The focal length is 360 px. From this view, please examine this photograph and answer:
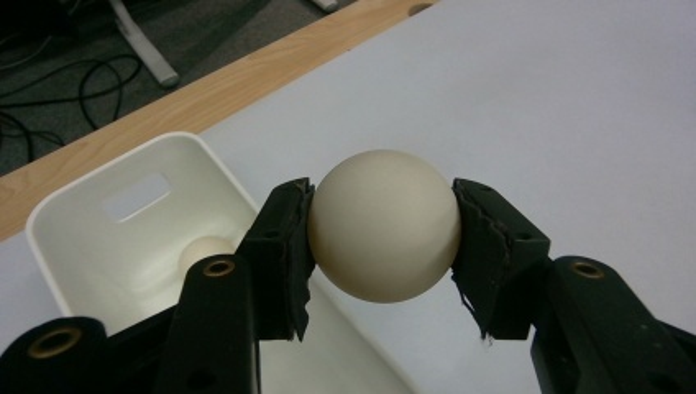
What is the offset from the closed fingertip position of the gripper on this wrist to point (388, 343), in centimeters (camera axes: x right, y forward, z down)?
(1.7, 12.2, 9.1)

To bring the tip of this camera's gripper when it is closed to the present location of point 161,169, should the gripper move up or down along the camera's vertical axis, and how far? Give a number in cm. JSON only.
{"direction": "up", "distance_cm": 2.4}

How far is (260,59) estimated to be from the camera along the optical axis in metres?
0.429

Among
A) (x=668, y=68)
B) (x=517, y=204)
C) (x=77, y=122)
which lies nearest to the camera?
(x=517, y=204)

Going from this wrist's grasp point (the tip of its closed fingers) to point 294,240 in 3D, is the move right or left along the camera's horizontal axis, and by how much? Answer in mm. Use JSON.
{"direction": "left", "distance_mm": 22}

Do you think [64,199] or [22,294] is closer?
[64,199]

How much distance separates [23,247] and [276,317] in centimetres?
31.0

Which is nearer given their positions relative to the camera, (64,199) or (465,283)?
(465,283)

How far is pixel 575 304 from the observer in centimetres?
6.0

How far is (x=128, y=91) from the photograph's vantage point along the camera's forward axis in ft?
4.273

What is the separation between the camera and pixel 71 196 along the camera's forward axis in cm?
19.5

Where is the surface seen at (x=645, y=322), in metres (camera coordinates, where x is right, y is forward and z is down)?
(0.048, 0.056, 0.020)

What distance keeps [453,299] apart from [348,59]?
0.907ft

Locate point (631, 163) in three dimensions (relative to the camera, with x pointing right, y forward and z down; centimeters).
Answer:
(25.5, 31.5, -3.0)

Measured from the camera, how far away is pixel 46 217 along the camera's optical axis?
18.8 centimetres

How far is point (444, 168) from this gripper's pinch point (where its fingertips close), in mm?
216

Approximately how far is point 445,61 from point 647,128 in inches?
8.06

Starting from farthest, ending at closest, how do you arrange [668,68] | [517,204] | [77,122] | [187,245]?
[77,122] → [668,68] → [517,204] → [187,245]

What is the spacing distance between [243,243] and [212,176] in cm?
16.5

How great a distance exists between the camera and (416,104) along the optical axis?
13.98 inches

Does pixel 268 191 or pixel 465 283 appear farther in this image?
pixel 268 191

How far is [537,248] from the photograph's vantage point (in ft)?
0.238

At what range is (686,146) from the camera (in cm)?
32.5

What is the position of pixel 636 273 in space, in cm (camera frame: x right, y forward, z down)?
(21.4, 26.1, 5.7)

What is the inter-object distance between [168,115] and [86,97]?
3.992ft

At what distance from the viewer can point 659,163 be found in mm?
315

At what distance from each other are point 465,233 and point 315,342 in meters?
0.174
